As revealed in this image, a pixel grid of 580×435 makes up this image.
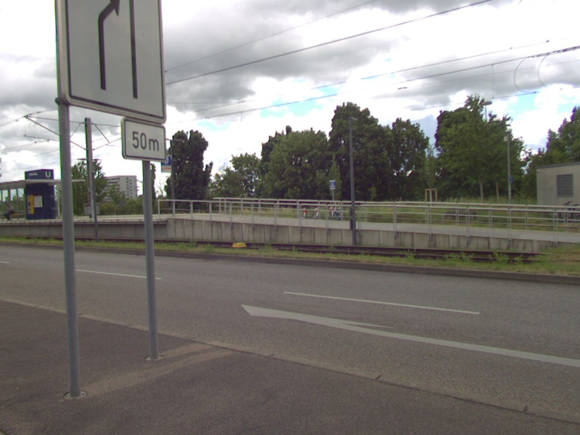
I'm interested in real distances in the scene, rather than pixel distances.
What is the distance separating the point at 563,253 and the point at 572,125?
35.5 metres

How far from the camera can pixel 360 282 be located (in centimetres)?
925

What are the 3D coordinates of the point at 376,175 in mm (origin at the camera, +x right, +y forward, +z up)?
(8273, 47568, 4014)

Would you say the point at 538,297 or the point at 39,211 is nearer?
the point at 538,297

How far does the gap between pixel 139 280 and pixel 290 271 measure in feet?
11.0

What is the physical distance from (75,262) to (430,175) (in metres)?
29.0

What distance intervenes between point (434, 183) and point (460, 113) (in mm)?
11116

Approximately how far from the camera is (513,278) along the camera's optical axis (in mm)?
9543

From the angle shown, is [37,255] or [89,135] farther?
[89,135]

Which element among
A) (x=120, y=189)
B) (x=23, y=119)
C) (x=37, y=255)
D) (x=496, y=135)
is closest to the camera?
(x=37, y=255)

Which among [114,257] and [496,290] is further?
[114,257]

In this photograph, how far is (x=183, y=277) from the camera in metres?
10.2

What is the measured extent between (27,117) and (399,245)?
22002 mm

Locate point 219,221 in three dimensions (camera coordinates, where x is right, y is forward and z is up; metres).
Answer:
(-3.40, 22.70, -0.17)

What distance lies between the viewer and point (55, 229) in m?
28.9

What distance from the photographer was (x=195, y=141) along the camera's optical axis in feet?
185

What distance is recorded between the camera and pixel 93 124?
29.9 metres

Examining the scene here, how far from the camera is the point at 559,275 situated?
919 cm

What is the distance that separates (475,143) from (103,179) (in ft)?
125

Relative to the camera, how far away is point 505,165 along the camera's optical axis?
99.3 ft

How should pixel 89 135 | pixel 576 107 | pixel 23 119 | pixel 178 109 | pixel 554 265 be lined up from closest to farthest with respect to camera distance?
pixel 178 109 < pixel 554 265 < pixel 23 119 < pixel 89 135 < pixel 576 107

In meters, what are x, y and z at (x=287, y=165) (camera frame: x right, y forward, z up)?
(-0.31, 42.95, 4.52)

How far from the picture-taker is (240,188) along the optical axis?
143 feet
